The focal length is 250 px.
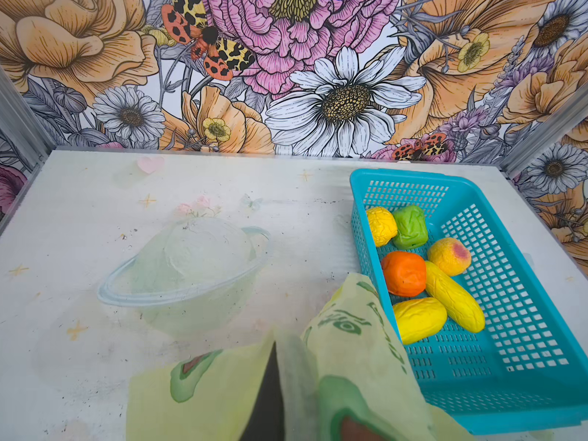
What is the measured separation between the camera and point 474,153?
2.357 feet

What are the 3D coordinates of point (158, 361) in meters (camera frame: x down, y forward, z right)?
(0.176, 0.334, -0.183)

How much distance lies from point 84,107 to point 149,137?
0.12m

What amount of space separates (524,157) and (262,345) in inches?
37.13

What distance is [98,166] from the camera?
0.49 m

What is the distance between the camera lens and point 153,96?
47.1 cm

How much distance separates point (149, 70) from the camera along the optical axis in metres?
0.43

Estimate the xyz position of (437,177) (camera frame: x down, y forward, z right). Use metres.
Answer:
(-0.078, 0.481, 0.277)

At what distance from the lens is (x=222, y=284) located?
405 millimetres

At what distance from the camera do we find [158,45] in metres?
0.41

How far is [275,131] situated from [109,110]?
33.7 cm

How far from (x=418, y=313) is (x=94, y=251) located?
0.52 meters

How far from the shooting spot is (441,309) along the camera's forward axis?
1.303 ft

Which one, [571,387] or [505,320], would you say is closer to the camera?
[571,387]

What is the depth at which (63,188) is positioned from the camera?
0.45 metres

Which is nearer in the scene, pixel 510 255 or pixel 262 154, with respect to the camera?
pixel 510 255

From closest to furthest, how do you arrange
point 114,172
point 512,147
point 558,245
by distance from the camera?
point 114,172 < point 558,245 < point 512,147

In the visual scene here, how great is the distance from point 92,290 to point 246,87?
1.369ft

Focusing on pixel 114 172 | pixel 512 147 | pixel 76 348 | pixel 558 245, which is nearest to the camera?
pixel 76 348

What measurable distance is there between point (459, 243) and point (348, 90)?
0.35 metres

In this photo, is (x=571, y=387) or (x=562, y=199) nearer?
(x=571, y=387)

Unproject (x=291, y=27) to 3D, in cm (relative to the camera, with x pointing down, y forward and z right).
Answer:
(-30.8, 41.1, -0.4)

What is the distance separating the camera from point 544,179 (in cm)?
68.7
